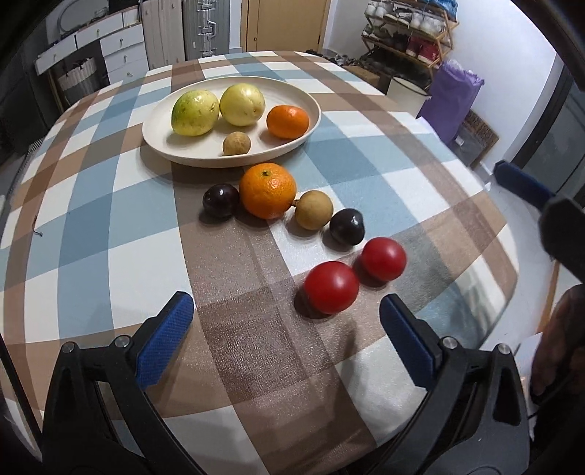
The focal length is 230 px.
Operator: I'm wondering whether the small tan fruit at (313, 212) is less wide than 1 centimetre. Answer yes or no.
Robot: No
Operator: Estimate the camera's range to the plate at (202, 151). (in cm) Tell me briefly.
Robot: Roughly 19.8 centimetres from the viewpoint.
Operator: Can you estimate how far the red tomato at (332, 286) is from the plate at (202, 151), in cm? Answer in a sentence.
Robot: It's about 17.1 centimetres.
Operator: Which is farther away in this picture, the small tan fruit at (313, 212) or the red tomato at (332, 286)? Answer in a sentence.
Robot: It would be the small tan fruit.
